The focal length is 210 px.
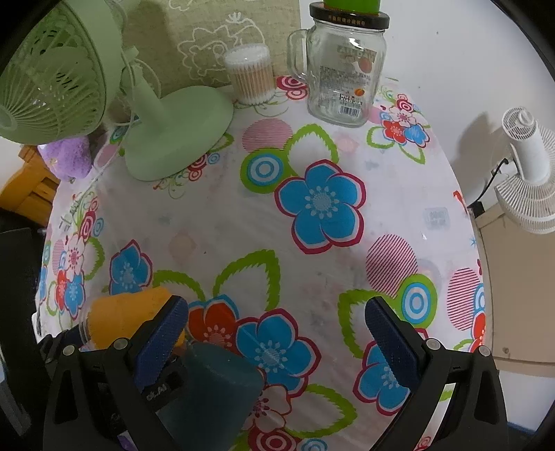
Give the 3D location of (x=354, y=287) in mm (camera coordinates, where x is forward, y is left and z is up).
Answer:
(168, -66, -42)

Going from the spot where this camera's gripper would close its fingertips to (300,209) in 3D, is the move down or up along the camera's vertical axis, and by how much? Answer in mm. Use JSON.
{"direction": "up", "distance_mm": 62}

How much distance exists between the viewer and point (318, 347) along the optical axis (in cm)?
15.7

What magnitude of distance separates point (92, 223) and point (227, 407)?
0.300 metres

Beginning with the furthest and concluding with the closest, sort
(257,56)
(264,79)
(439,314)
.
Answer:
(264,79)
(257,56)
(439,314)

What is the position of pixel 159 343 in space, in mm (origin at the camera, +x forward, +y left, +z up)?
(75, 51, -46)

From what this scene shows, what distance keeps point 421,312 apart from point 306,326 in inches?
4.23

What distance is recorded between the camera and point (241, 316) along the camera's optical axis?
0.565ft

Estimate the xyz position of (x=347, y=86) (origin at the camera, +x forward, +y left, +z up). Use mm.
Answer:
(159, -69, 144)

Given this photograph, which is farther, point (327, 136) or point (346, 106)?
point (327, 136)

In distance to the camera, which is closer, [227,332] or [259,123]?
[227,332]

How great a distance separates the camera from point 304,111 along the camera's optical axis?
232mm

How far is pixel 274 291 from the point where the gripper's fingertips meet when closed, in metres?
0.047

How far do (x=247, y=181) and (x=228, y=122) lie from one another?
0.097 m

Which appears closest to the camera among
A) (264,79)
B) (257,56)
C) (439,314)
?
(439,314)

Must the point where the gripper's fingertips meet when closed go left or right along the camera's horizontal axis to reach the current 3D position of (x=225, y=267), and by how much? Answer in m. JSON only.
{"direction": "left", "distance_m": 0.046}

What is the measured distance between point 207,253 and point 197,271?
0.065 ft

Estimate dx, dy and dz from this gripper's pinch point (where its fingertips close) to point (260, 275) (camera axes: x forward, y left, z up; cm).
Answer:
(5.2, 1.4, 0.4)

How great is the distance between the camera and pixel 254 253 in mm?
187

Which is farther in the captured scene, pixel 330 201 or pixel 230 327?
pixel 330 201

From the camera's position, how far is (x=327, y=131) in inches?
8.61

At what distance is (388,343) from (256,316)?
0.115 metres

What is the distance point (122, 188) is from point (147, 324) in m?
0.247

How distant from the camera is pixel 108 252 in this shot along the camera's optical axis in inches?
8.27

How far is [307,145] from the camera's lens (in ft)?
0.706

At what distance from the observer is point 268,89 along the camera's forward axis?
0.768 feet

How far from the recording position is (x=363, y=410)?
132mm
